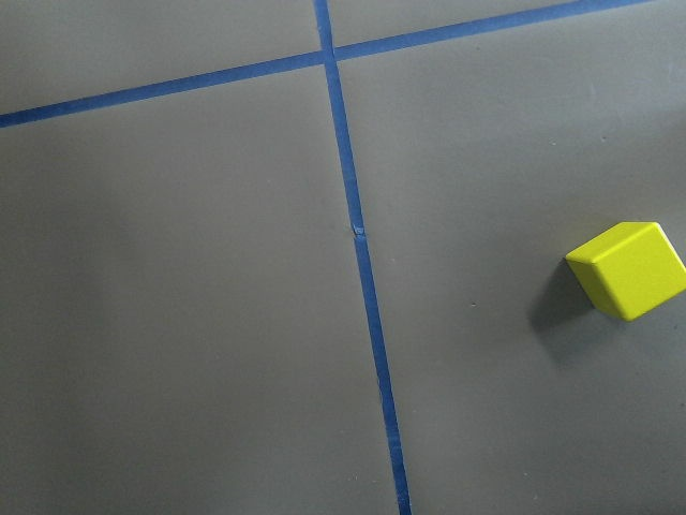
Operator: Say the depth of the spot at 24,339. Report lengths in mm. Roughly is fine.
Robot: 403
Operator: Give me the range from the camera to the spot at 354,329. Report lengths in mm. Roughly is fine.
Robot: 386
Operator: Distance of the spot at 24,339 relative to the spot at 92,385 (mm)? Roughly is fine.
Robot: 67
